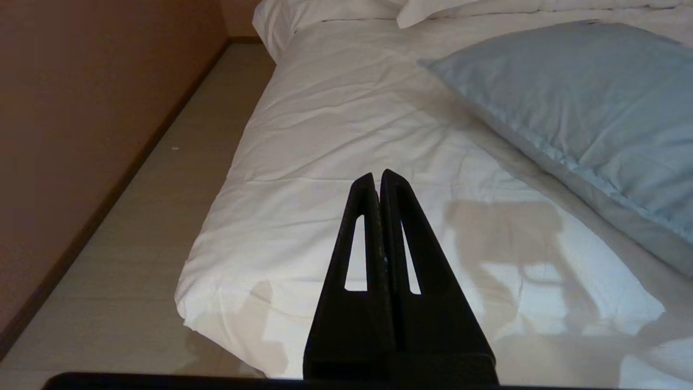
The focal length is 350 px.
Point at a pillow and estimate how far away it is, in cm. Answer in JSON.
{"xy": [578, 85], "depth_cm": 43.5}
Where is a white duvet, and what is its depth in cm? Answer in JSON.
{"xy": [581, 304], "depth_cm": 38.7}
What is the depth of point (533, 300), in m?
0.391
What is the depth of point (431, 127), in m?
0.598
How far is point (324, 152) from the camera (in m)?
0.553
